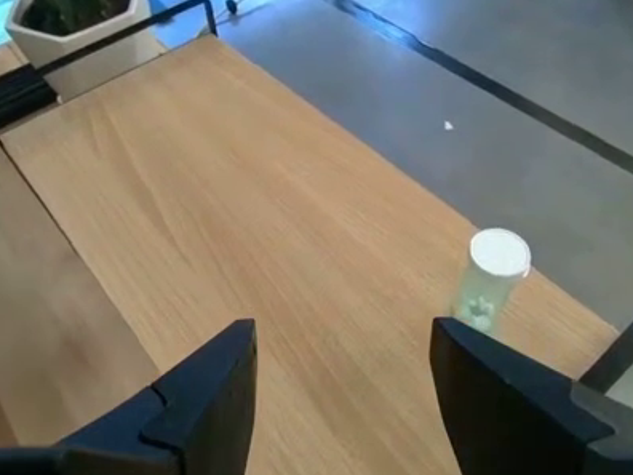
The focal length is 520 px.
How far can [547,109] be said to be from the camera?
190.9 centimetres

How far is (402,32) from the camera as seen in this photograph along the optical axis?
88.76 inches

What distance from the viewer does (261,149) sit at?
0.368 m

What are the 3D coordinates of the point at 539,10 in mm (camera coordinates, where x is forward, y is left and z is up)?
(2312, -976, 996)

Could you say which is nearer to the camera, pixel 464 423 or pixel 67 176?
pixel 464 423

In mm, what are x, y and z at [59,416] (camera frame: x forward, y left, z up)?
(403, 206, -143)

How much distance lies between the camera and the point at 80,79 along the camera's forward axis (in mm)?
522

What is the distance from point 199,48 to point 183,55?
0.052 ft

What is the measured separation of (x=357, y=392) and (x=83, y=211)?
0.214 m

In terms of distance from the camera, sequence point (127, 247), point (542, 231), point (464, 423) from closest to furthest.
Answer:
1. point (464, 423)
2. point (127, 247)
3. point (542, 231)

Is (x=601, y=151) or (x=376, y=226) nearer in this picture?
(x=376, y=226)

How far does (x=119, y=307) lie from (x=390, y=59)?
203.8cm

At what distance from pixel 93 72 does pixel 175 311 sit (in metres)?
0.344

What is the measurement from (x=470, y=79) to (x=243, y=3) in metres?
1.132

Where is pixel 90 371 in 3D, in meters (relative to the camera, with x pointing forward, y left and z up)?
(0.426, 0.190, -0.113)

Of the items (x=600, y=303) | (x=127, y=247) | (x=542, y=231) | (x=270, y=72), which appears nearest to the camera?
(x=127, y=247)

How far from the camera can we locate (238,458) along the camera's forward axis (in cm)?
8.6

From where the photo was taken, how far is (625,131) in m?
1.819

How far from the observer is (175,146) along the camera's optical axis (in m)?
0.374

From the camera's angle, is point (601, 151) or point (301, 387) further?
point (601, 151)

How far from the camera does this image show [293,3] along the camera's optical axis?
7.960 feet

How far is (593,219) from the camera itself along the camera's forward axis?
1587 millimetres
